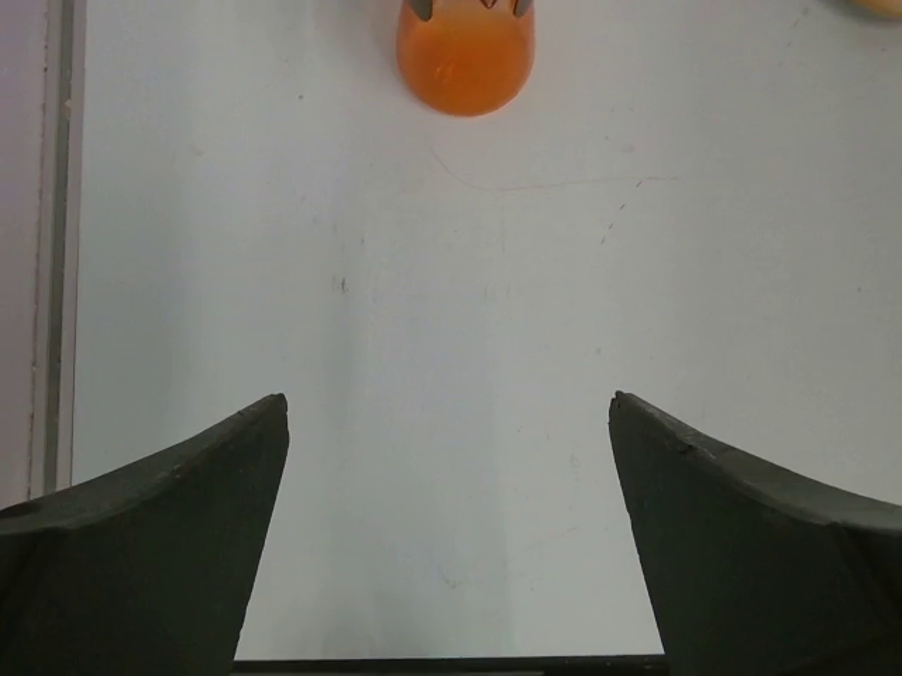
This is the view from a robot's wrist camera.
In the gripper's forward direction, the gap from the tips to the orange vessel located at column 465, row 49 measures 24.4 centimetres.
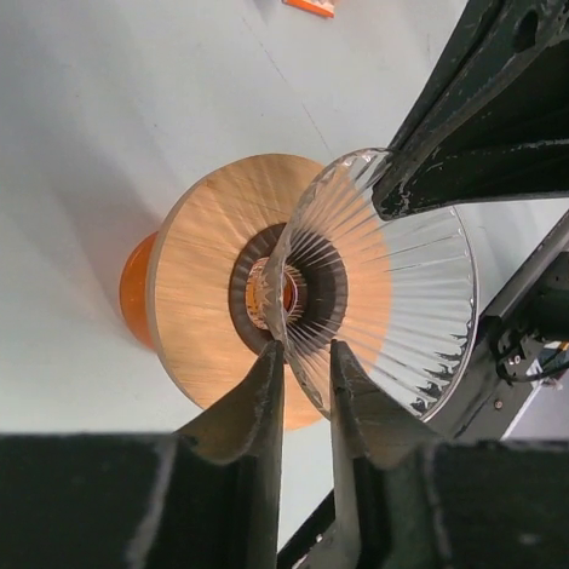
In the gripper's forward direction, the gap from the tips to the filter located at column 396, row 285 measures 6.1 centimetres.
